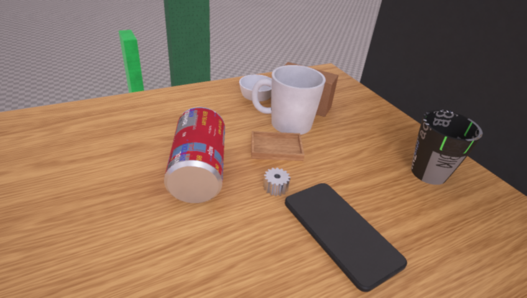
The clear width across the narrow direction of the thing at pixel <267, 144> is 4.8 cm.
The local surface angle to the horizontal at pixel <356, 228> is 0 degrees.
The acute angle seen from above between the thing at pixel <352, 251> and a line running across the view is 58 degrees.
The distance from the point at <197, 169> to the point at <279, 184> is 10.7 cm.
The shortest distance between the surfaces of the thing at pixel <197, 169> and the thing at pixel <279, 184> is 5.3 cm.
